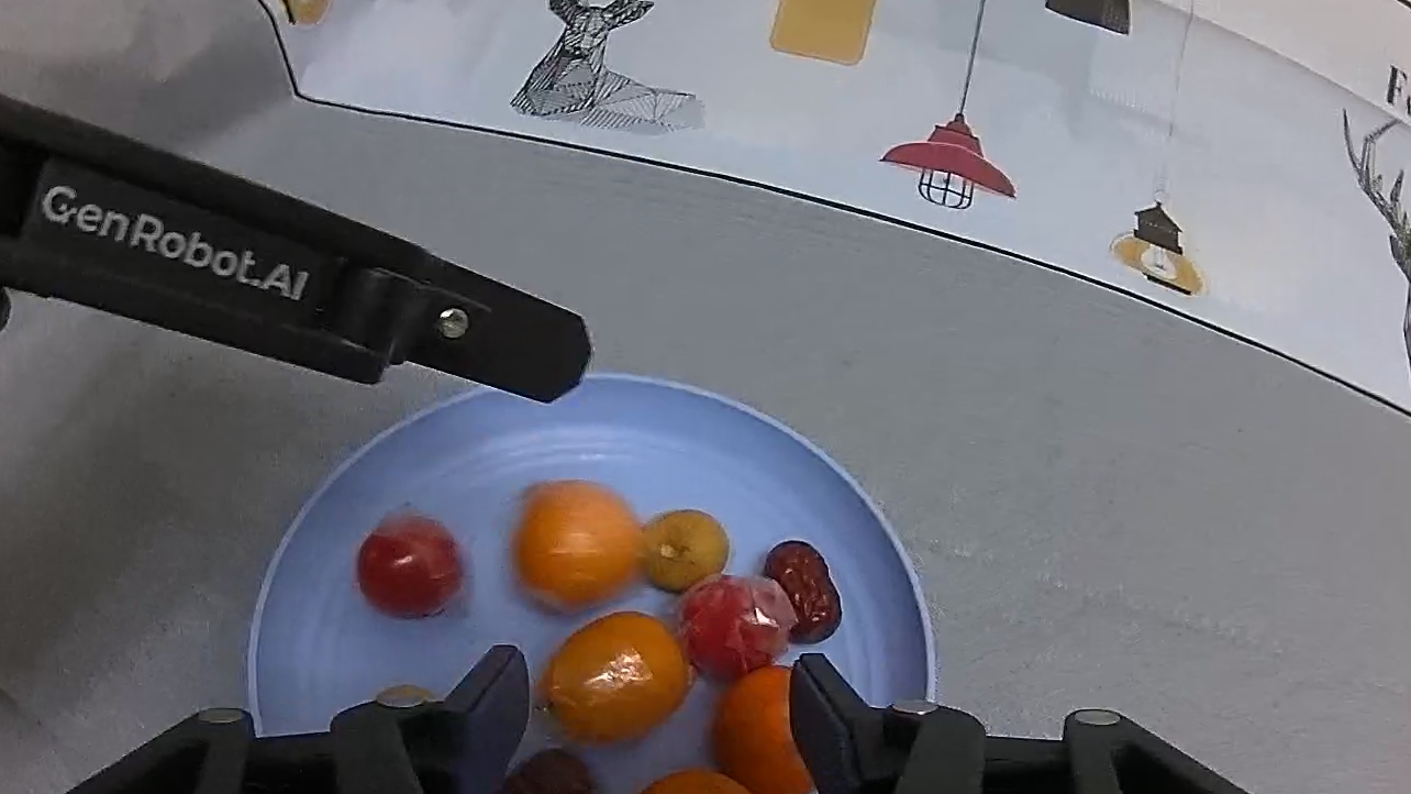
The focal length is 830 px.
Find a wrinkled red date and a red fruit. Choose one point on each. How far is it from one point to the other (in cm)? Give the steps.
Wrinkled red date: at (798, 570), depth ≈ 25.4 cm
Red fruit: at (407, 564), depth ≈ 24.2 cm
Offset in the image plane ≈ 12.0 cm
Depth offset = 25.4 - 24.2 = 1.2 cm
Straight-line distance = √(offset in the image plane² + depth offset²) = √(12.0² + 1.2²) = 12.1 cm
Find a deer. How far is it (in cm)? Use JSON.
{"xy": [571, 83], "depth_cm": 49.3}
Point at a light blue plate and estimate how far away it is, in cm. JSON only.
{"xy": [669, 445], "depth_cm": 29.4}
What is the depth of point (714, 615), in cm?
23.3
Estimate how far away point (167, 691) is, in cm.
22.7
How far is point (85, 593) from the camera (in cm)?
24.6
